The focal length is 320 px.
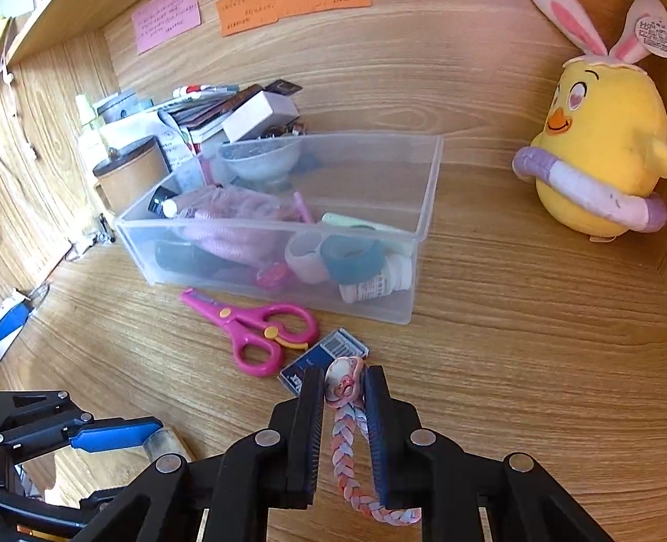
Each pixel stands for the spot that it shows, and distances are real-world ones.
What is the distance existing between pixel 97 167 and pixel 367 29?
1.170ft

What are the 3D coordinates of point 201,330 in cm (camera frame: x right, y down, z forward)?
(-10.3, 4.5, 23.1)

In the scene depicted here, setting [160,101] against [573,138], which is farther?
[160,101]

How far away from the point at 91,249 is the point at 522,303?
543 mm

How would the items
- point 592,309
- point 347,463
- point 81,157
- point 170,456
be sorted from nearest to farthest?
point 170,456 → point 347,463 → point 592,309 → point 81,157

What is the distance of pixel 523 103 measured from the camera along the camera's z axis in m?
0.29

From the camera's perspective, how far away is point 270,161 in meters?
0.34

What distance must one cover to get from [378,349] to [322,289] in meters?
0.05

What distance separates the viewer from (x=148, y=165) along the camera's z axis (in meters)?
0.32

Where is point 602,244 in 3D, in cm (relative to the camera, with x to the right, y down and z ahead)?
(26.0, -3.3, 23.0)

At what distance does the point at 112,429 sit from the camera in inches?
5.17

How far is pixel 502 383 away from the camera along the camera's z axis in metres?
0.16

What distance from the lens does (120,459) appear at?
151mm

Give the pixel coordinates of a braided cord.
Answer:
(346, 451)

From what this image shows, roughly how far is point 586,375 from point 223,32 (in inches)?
21.46

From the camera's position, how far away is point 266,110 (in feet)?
1.11

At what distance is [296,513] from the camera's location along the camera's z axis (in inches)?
4.89

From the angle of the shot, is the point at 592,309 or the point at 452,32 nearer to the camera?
the point at 592,309
